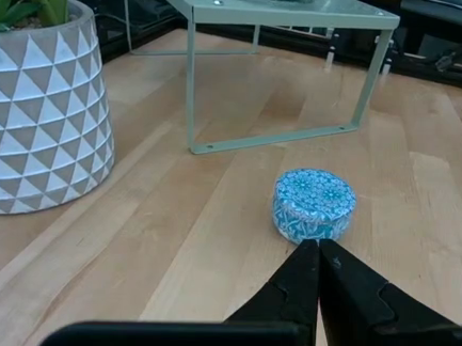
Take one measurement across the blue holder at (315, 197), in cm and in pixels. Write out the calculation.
Real size ≈ 6.0 cm
Edges: (273, 206), (354, 206)
Size in pixels = 354 − 273 = 81 px
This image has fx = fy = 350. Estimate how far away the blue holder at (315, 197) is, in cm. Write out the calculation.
Depth = focal length × real size ÷ size in pixels = 350 × 6.0 ÷ 81 = 25.9 cm
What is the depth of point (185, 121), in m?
0.394
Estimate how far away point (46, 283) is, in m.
0.210
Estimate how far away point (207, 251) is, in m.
0.249
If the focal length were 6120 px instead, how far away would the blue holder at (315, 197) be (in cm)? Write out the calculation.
Depth = focal length × real size ÷ size in pixels = 6120 × 6.0 ÷ 81 = 453.3 cm
